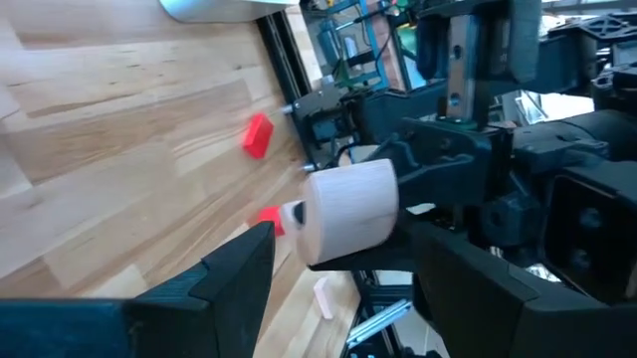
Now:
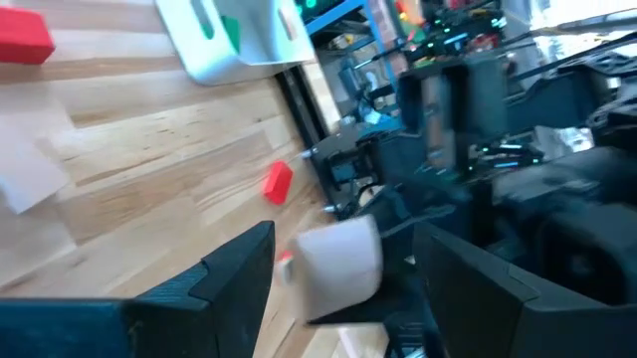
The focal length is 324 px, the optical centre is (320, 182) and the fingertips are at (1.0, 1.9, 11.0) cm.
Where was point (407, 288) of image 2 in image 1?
[412, 236]
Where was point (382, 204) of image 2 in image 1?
[391, 152]
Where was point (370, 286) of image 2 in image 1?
[385, 231]
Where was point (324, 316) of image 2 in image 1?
[330, 261]
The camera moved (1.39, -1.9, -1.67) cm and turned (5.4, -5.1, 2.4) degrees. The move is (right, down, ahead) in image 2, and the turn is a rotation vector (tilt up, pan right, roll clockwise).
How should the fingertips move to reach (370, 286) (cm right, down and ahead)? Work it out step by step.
In image 1: (385, 231)
Lens distortion: small
With the camera's turn undone = (385, 231) rotated by (-5.4, 5.1, -2.4) degrees = (420, 261)
Shift in x = 420 - 370 = 50 px
Pixels from centre = 420 - 320 = 100 px
Depth = (focal length * move right - pixels from centre * move ahead) / shift = (324 * 1.39 - 100 * (-1.67)) / 50 = (450.36 - (-167)) / 50 = 617.36 / 50 = 12.3 cm
Right of the camera = (x - centre x) * depth / focal length = (370 - 320) * 12.3 / 324 = 1.9 cm
Down from the camera = (y - centre y) * depth / focal length = (286 - 182) * 12.3 / 324 = 3.9 cm
From the fingertips = (right, down, depth) - fingertips = (1.9, 3.9, 12.3) - (1.0, 1.9, 11.0) = (0.9, 2.0, 1.3) cm
Is that point where the fingertips would close? no
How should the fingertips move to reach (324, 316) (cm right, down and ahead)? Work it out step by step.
In image 1: (330, 261)
Lens distortion: small
With the camera's turn undone = (330, 261) rotated by (-5.4, 5.1, -2.4) degrees = (364, 294)
Shift in x = 364 - 324 = 40 px
Pixels from centre = 364 - 320 = 44 px
Depth = (focal length * move right - pixels from centre * move ahead) / shift = (324 * 1.39 - 44 * (-1.67)) / 40 = (450.36 - (-73.48)) / 40 = 523.84 / 40 = 13.1 cm
Right of the camera = (x - centre x) * depth / focal length = (324 - 320) * 13.1 / 324 = 0.2 cm
Down from the camera = (y - centre y) * depth / focal length = (316 - 182) * 13.1 / 324 = 5.4 cm
From the fingertips = (right, down, depth) - fingertips = (0.2, 5.4, 13.1) - (1.0, 1.9, 11.0) = (-0.8, 3.5, 2.1) cm
Is that point where the fingertips would close? no
